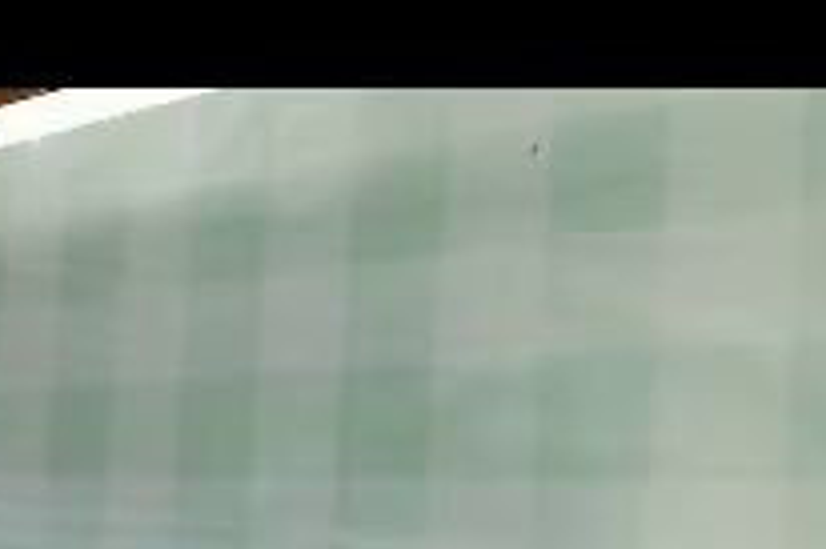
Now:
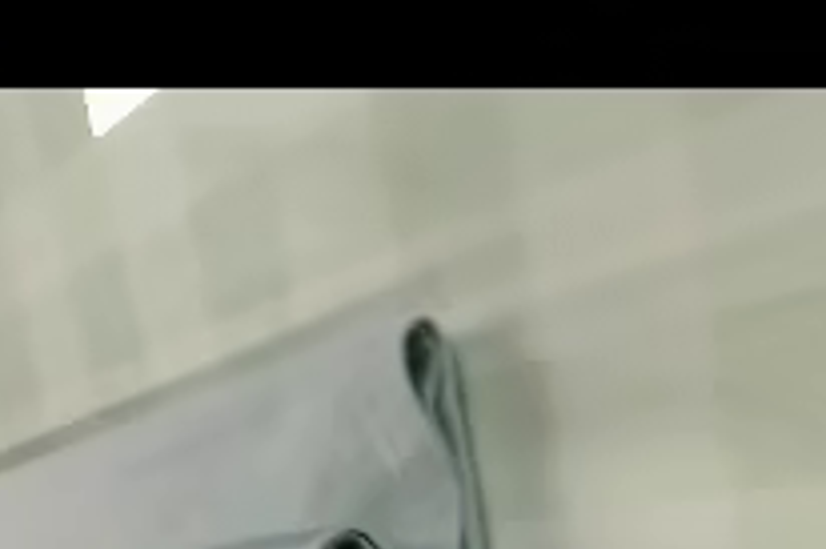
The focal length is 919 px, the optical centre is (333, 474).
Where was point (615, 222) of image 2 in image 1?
out of view
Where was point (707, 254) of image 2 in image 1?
out of view
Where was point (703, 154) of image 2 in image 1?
out of view
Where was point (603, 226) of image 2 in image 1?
out of view
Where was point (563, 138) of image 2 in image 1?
out of view
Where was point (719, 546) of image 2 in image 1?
out of view
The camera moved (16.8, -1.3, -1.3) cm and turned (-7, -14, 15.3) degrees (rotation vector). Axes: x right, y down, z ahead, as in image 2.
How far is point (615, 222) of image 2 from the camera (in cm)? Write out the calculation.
In image 1: out of view, so can't triangulate
Depth ≈ 21.7 cm
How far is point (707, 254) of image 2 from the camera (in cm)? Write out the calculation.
In image 1: out of view, so can't triangulate
Depth ≈ 20.4 cm
